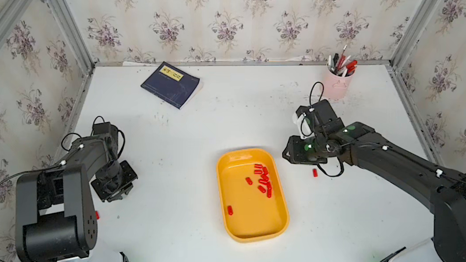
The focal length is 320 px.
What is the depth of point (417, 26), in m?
1.125
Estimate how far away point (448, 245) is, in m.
0.459
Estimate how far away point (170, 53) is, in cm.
123.8
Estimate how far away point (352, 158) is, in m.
0.619
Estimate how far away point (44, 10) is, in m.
1.008
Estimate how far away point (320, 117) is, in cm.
69.7
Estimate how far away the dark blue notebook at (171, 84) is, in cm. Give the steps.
True span ≈ 12.8 cm
Opposite edges: (162, 99), (180, 69)
Span in pixels = √((180 - 162)² + (99 - 69)²) = 35 px
Depth = focal length · true span / span in pixels = 320 · 12.8 / 35 = 117.0 cm
